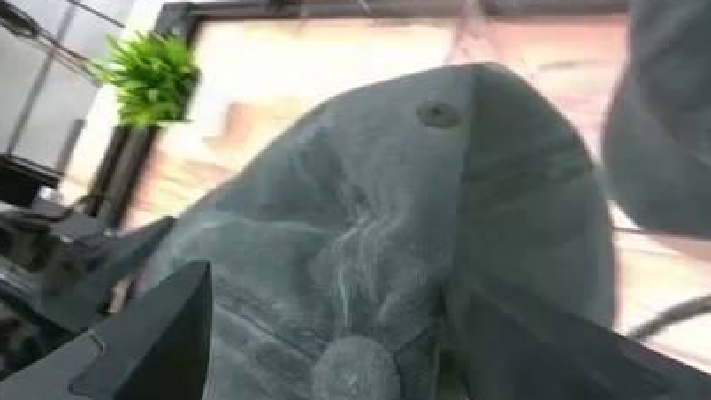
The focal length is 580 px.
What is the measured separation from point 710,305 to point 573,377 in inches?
14.91

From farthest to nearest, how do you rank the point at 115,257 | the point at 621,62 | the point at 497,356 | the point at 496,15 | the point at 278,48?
1. the point at 278,48
2. the point at 496,15
3. the point at 621,62
4. the point at 115,257
5. the point at 497,356

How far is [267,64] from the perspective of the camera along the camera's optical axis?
2.187 ft

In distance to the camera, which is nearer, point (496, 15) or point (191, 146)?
point (496, 15)

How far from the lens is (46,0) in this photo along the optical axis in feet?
9.465

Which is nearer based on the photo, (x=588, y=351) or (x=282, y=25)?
(x=588, y=351)

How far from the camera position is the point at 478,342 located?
95 millimetres

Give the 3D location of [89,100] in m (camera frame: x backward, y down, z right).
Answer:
(-2.389, -0.441, -1.174)

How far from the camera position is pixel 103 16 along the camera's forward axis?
8.338 feet

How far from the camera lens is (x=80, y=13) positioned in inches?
105.11

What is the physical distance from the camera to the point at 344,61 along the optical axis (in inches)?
24.01

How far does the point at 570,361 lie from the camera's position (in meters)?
0.073

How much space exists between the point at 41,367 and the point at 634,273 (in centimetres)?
42.2

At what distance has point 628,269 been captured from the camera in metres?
0.422

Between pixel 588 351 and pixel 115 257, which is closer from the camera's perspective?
pixel 588 351

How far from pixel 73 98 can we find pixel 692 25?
2646 mm

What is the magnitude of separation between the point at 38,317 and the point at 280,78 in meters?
0.429

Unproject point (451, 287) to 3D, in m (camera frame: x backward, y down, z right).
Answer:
(-0.105, 0.015, 0.016)

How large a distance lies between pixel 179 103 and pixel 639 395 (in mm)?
581

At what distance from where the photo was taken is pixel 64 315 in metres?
0.281

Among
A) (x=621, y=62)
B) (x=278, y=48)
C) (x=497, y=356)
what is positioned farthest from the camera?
(x=278, y=48)

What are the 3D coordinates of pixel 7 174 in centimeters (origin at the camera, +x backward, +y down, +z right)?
(-101.3, -4.8, -66.2)

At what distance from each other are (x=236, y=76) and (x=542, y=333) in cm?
65.6
